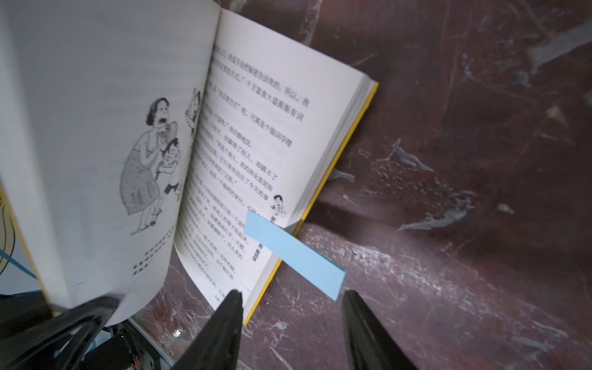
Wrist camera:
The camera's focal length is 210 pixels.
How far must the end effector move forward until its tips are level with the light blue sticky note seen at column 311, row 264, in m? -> 0.028
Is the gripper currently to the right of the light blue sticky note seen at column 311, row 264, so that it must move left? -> nope
